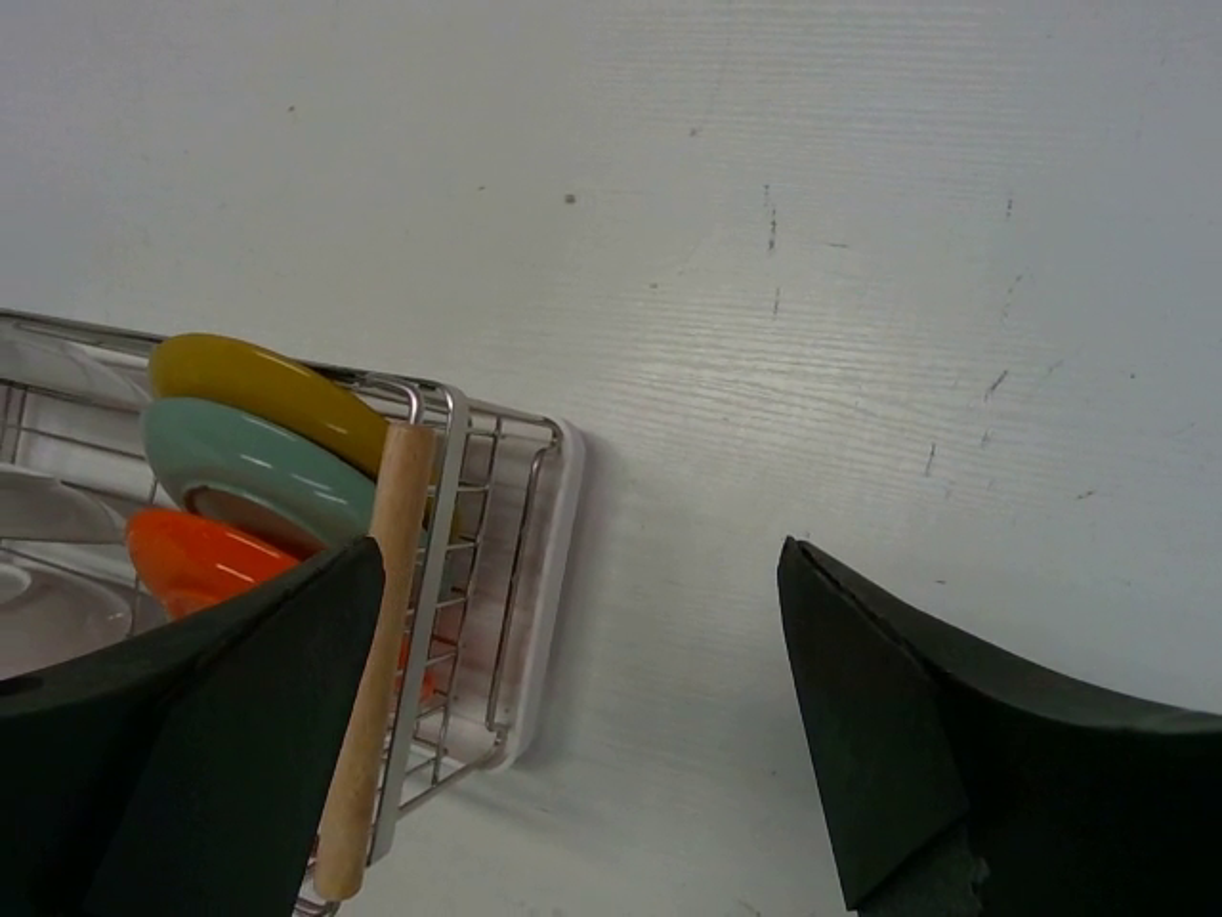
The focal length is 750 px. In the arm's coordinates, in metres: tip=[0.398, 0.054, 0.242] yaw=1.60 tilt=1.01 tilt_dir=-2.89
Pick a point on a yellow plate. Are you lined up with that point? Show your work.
Yellow plate: at (226, 371)
Spot straight below the gripper: (750, 544)
Gap right in the picture: about -0.169 m
Gap up in the picture: about 0.063 m
Picture right, in the arm's axes = (cos(yaw), sin(yaw)) = (cos(1.60), sin(1.60)) = (-0.029, 1.000)
Picture up, in the arm's axes = (-sin(yaw), cos(yaw)) = (-1.000, -0.029)
Move = gap right * picture right + gap up * picture up = -0.169 * (-0.029, 1.000) + 0.063 * (-1.000, -0.029) = (-0.058, -0.171) m
Target = tip + move = (0.398, 0.054) + (-0.058, -0.171) = (0.340, -0.117) m
Length of the move = sqrt((-0.058)^2 + (-0.171)^2) = 0.181 m
Lined up (within 0.02 m)? 0.181 >= 0.02, so no
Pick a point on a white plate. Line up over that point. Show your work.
White plate: at (41, 507)
Spot straight below the gripper: (750, 544)
Gap right in the picture: about -0.323 m
Gap up in the picture: about 0.013 m
Picture right, in the arm's axes = (cos(yaw), sin(yaw)) = (cos(1.60), sin(1.60)) = (-0.029, 1.000)
Picture up, in the arm's axes = (-sin(yaw), cos(yaw)) = (-1.000, -0.029)
Move = gap right * picture right + gap up * picture up = -0.323 * (-0.029, 1.000) + 0.013 * (-1.000, -0.029) = (-0.004, -0.323) m
Target = tip + move = (0.398, 0.054) + (-0.004, -0.323) = (0.394, -0.269) m
Length of the move = sqrt((-0.004)^2 + (-0.323)^2) = 0.323 m
Lined up already (within 0.02 m)? 0.323 >= 0.02, so no
